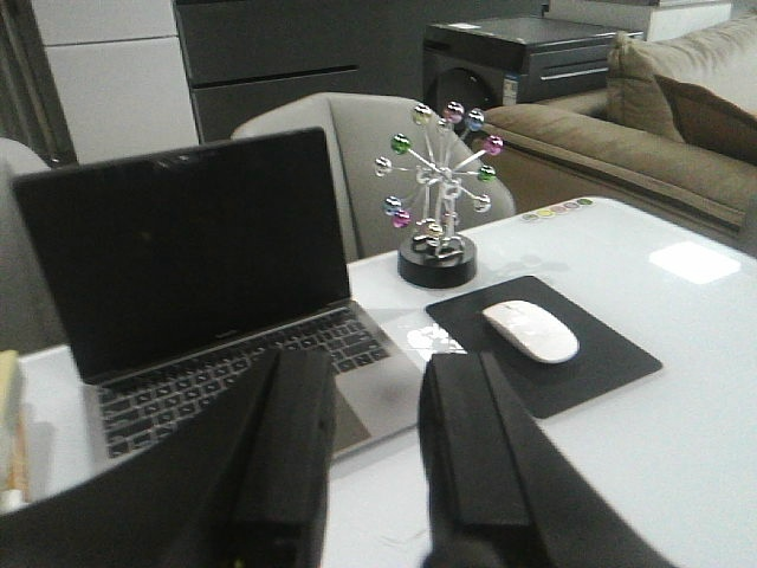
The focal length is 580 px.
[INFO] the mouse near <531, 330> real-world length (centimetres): 10.5
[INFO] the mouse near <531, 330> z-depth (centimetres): 61.0
